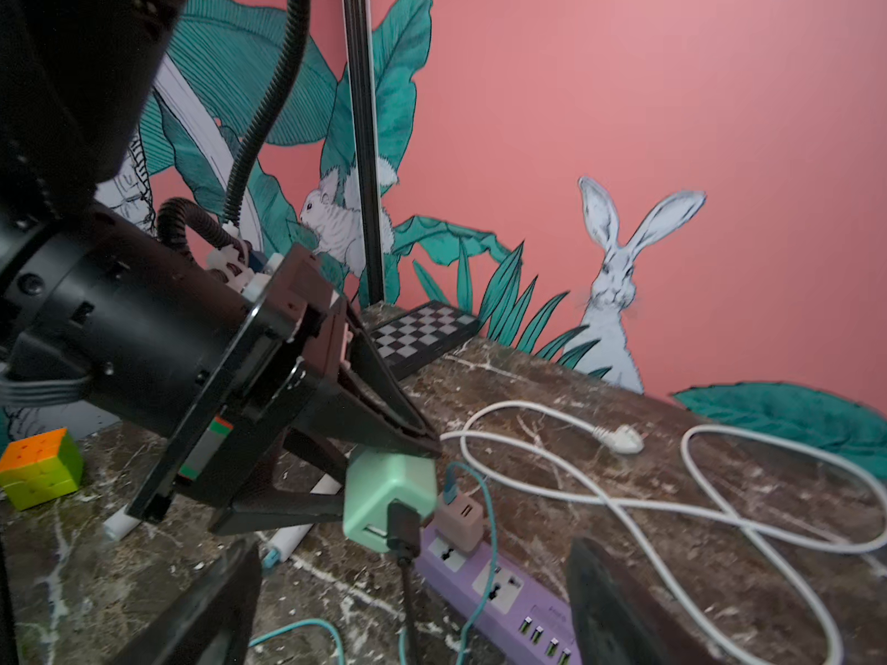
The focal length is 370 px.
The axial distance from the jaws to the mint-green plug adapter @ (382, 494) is 4.4 cm.
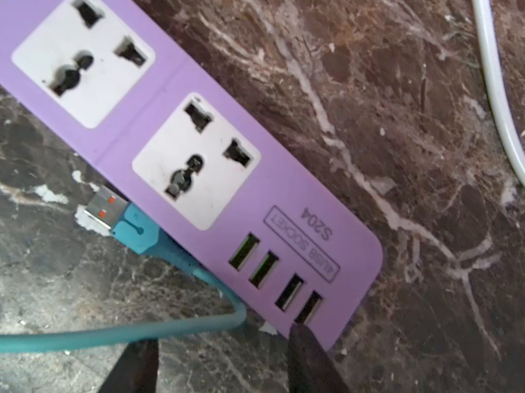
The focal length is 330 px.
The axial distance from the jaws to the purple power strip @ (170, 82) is 5.1 cm.
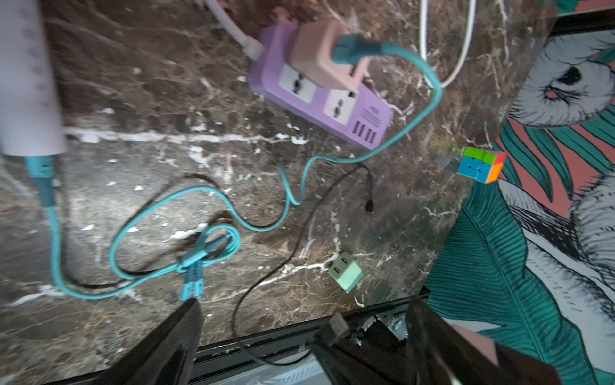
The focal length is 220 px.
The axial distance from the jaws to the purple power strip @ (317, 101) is 13.8 cm.
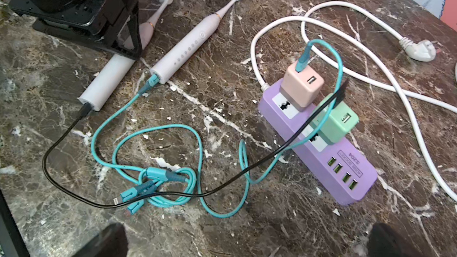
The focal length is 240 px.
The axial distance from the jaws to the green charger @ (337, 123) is 15.3 cm.
